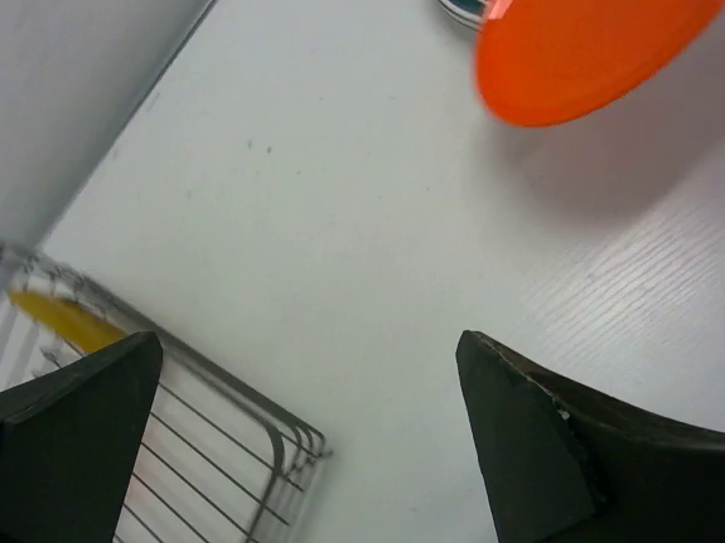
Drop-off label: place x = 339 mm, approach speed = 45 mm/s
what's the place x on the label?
339 mm

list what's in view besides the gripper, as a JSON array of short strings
["wire rack", "yellow item in the rack", "orange item with a rounded edge", "dark-rimmed item at the top edge", "white surface"]

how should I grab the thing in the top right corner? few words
Gently, by its edge

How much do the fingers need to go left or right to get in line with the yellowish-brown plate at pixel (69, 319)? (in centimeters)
left: 19.9

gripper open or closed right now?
The gripper is open.

